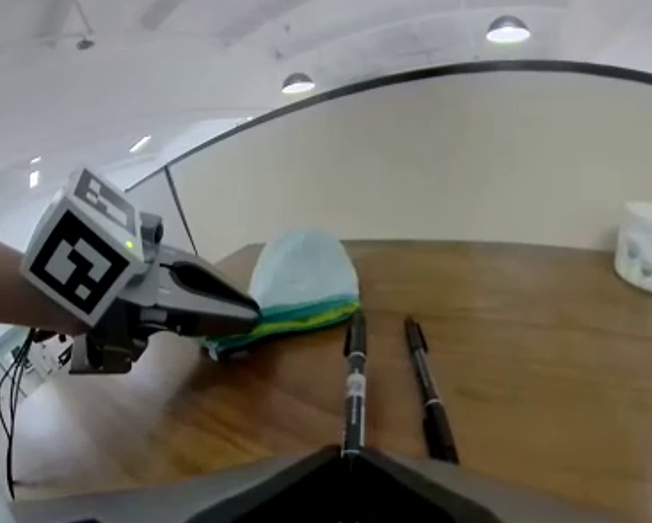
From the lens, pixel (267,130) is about 0.537 m away.
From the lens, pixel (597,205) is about 0.280 m away.
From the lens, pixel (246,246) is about 0.680 m away.
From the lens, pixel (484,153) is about 0.354 m away.
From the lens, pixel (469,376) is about 0.166 m away.
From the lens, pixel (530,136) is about 0.310 m away.
